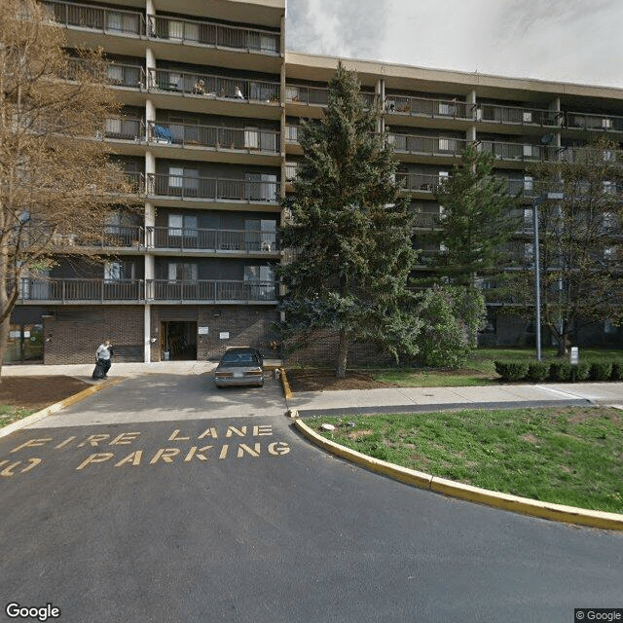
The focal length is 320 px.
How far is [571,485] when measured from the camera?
14.2 feet

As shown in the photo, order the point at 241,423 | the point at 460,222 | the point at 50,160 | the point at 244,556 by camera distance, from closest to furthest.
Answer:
the point at 244,556 < the point at 241,423 < the point at 50,160 < the point at 460,222

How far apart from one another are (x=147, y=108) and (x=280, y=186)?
8067 millimetres

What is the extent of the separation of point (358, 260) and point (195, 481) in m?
7.56

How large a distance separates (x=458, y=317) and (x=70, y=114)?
15.5 m

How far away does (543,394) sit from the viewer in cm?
920

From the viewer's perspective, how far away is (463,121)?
21.7 m

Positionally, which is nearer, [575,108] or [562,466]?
[562,466]

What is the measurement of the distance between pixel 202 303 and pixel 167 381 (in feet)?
19.1

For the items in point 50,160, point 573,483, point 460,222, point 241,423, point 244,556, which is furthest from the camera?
point 460,222

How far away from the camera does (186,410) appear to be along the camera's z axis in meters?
8.46

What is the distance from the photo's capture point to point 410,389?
1001 cm

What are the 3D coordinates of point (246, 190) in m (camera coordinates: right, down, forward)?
(-3.78, -7.08, 18.56)

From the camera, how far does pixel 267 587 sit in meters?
2.82

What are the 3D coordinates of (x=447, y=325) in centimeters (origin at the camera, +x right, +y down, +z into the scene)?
(543, 56, 1270)

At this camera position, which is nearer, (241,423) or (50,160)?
(241,423)

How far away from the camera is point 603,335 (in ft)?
75.2

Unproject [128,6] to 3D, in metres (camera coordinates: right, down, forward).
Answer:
(-10.02, -16.66, 17.34)

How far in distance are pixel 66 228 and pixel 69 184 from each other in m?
1.39

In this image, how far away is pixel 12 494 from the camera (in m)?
4.42

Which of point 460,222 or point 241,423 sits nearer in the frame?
point 241,423

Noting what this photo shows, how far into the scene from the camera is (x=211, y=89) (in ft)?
60.8

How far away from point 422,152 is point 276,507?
23187mm
